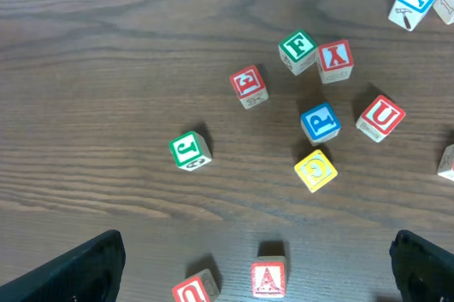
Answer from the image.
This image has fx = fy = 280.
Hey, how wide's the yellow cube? 31 millimeters
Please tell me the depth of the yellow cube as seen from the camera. 259 millimeters
